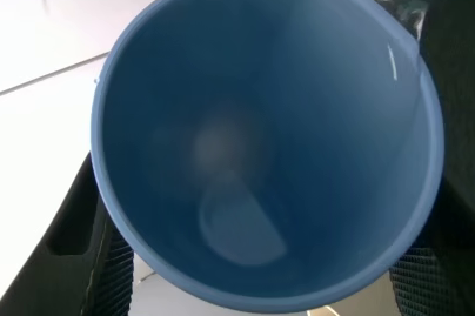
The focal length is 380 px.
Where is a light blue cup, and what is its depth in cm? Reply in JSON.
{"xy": [266, 143], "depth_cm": 13.1}
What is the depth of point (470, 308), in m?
0.068
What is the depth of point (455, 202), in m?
0.087
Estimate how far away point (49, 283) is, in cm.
7.3
